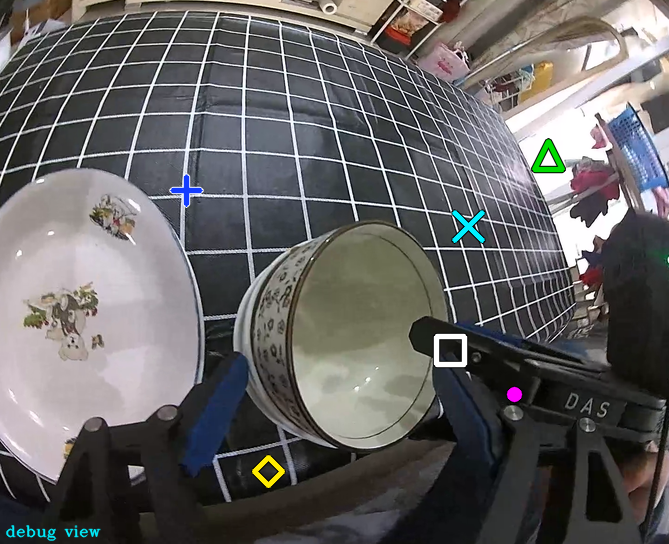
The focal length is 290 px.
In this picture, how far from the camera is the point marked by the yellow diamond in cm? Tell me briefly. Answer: Roughly 15.6cm.
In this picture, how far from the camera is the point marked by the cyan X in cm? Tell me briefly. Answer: 34.5cm or so.
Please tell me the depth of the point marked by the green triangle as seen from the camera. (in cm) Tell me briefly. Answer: The depth is 141.5cm.
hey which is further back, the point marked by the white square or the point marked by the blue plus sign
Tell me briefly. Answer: the point marked by the blue plus sign
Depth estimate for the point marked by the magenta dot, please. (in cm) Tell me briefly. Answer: The depth is 7.8cm.
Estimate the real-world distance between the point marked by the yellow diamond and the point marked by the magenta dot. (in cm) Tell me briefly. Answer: Around 16.3cm, point to point.
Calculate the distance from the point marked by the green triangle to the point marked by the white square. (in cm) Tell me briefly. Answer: Estimated: 208.7cm.
